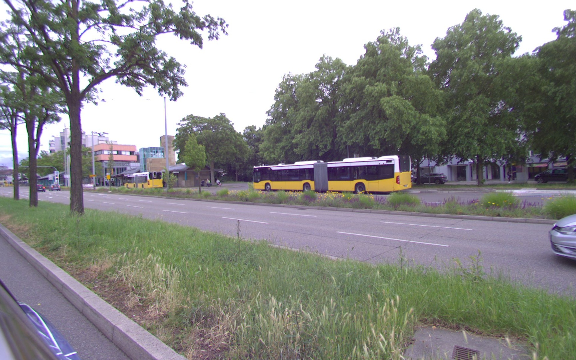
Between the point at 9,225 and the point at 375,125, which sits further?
the point at 375,125

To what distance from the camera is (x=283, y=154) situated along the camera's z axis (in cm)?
3675

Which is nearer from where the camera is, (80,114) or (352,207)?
(80,114)

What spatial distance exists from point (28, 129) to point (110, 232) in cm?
1478

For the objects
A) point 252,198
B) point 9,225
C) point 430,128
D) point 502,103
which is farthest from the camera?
point 502,103

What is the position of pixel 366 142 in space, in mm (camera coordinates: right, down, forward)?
(8465, -3599, 30522)

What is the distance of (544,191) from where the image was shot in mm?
21219

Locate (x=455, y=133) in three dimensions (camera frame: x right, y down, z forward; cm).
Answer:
(1518, -389, 2646)

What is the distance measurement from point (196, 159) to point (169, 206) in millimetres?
7435

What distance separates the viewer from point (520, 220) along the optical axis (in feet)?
35.1

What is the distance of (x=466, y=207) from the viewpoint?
531 inches

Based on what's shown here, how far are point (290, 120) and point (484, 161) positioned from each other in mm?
20284

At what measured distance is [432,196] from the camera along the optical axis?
21675 mm

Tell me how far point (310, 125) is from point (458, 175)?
33822 mm

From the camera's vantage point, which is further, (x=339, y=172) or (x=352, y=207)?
(x=339, y=172)

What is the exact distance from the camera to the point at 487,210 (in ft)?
39.0

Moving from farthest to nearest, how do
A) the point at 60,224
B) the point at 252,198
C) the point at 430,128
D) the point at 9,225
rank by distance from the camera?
1. the point at 430,128
2. the point at 252,198
3. the point at 9,225
4. the point at 60,224

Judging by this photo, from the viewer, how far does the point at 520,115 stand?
25.4 m

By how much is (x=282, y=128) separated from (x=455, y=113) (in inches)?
767

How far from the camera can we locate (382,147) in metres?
29.8

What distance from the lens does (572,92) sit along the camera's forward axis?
23.1 metres

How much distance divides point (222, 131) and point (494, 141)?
36373mm

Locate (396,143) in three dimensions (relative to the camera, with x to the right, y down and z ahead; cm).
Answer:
(966, -292, 2566)
